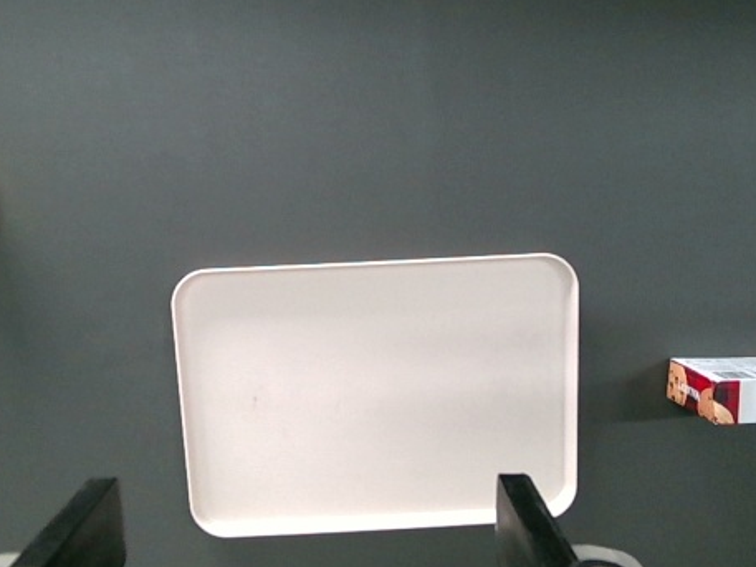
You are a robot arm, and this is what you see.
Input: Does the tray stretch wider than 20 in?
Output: No
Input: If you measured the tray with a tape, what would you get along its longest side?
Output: That's around 14.6 in.
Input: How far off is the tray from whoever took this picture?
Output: Maybe 23.5 in.
